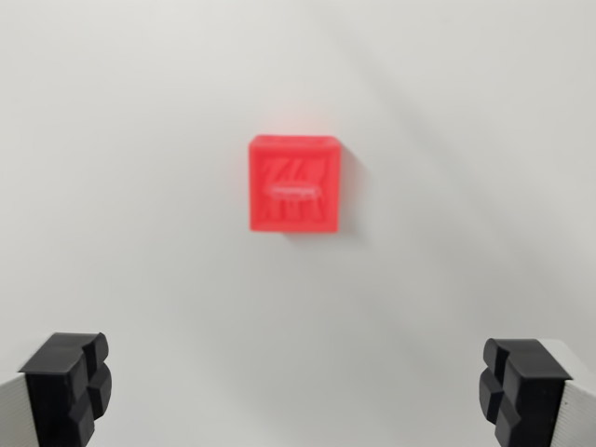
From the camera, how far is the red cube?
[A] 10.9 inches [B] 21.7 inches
[A]
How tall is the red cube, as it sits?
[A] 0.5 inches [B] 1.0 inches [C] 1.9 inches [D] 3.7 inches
[C]
